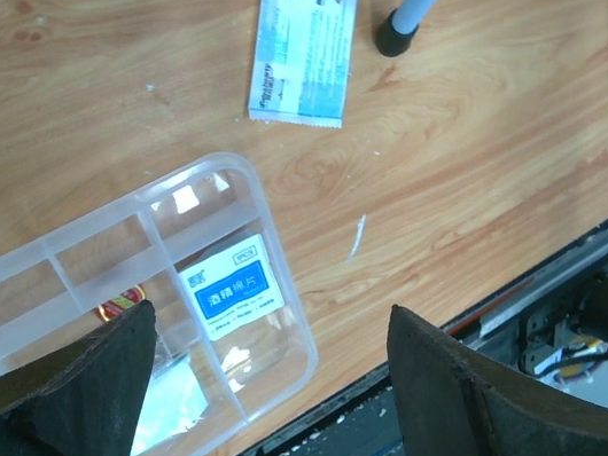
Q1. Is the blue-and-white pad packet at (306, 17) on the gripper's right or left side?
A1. right

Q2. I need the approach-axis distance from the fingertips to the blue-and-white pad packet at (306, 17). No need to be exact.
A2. about 7 in

